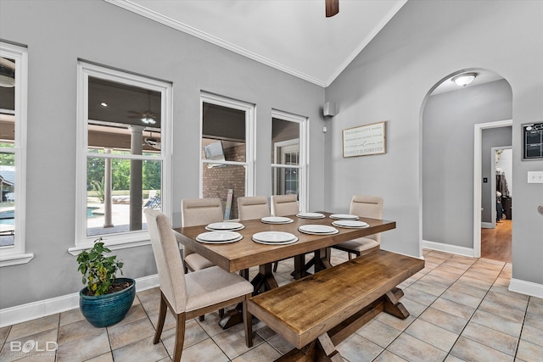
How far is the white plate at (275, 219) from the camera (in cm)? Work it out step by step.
Edges: (260, 220), (293, 220)
True size ≈ 33.7 cm
Apparent size = 293 − 260 = 33 px
Focal length ≈ 260 px
Depth = focal length × true size ÷ apparent size = 260 × 33.7 ÷ 33 = 265.5 cm
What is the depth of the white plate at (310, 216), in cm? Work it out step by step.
Edges: (296, 215), (325, 215)
True size ≈ 32.8 cm
Apparent size = 325 − 296 = 29 px
Depth = focal length × true size ÷ apparent size = 260 × 32.8 ÷ 29 = 294.1 cm
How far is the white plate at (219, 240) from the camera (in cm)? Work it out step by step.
Edges: (196, 241), (242, 238)
True size ≈ 31.8 cm
Apparent size = √((242 − 196)² + (241 − 238)²) = 46 px
Depth = focal length × true size ÷ apparent size = 260 × 31.8 ÷ 46 = 179.7 cm
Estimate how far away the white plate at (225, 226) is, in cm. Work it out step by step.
Edges: (205, 226), (244, 226)
True size ≈ 35.1 cm
Apparent size = 244 − 205 = 39 px
Depth = focal length × true size ÷ apparent size = 260 × 35.1 ÷ 39 = 234.0 cm
